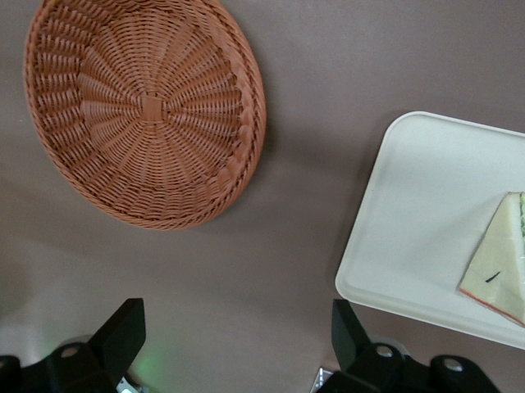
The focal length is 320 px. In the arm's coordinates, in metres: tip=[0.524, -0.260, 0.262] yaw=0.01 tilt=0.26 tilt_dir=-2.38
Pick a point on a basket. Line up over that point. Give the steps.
Basket: at (143, 106)
Spot straight below the gripper: (293, 173)
Error right in the picture ≈ -0.186 m
Error up in the picture ≈ 0.084 m
Picture right, in the arm's axes = (cos(yaw), sin(yaw)) = (cos(0.01), sin(0.01)) = (1.000, 0.010)
Picture up, in the arm's axes = (-sin(yaw), cos(yaw)) = (-0.010, 1.000)
Move = error right × picture right + error up × picture up = -0.186 × (1.000, 0.010) + 0.084 × (-0.010, 1.000) = (-0.187, 0.082) m
Target = tip + move = (0.524, -0.260) + (-0.187, 0.082) = (0.337, -0.178) m
Length of the move = √((-0.187)² + 0.082²) = 0.204 m
Lined up to begin with (within 0.02 m)? 0.204 ≥ 0.02, so no
